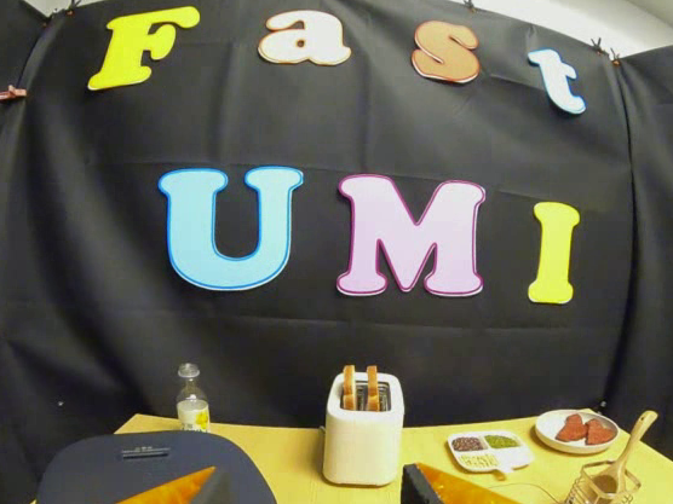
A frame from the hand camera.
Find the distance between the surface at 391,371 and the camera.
0.818 m
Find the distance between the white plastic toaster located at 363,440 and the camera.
0.522 m
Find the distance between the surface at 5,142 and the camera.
0.721 m
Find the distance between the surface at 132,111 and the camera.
0.825 m
